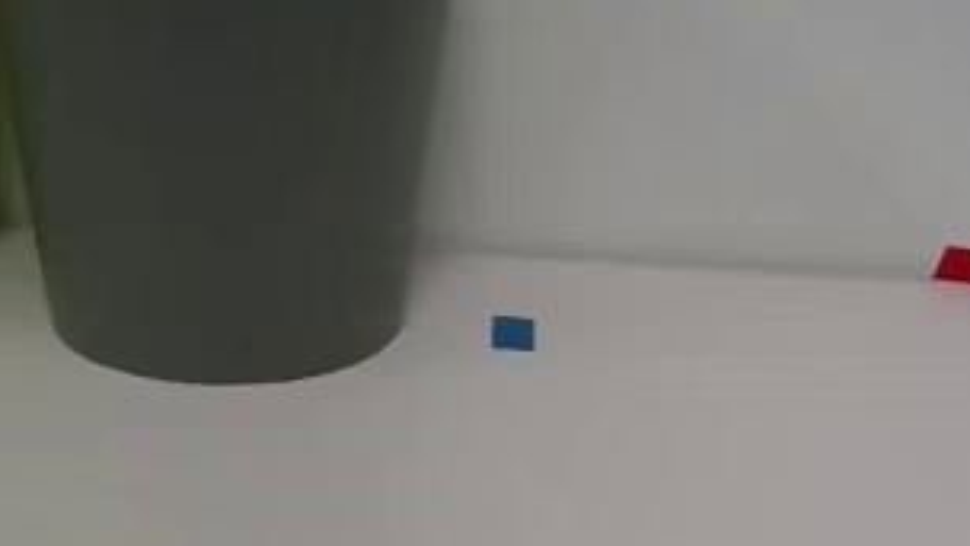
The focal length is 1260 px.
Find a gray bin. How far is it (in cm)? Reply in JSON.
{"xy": [221, 39], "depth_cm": 43.0}
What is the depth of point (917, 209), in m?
0.65
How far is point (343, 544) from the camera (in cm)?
40.4
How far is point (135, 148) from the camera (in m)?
0.45
